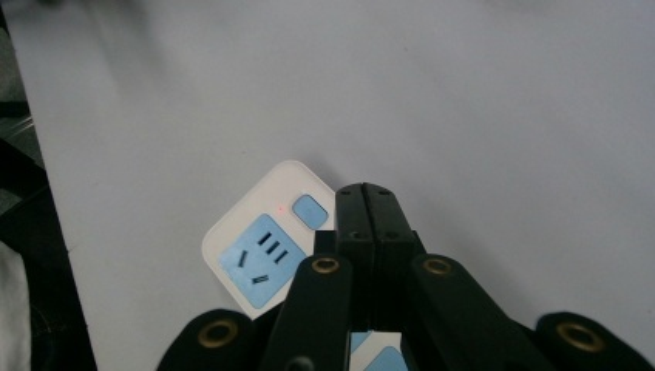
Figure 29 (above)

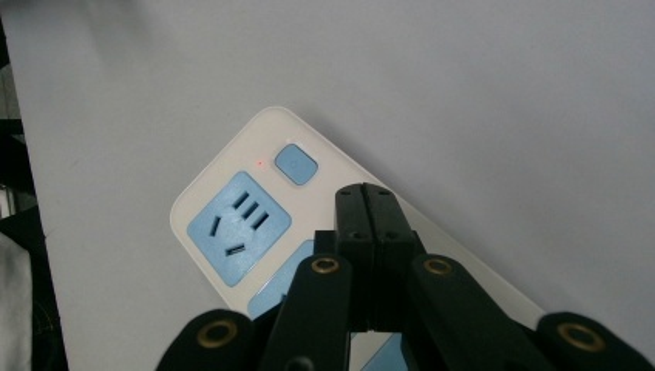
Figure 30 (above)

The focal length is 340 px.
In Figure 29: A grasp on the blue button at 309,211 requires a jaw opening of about 1.2 centimeters.
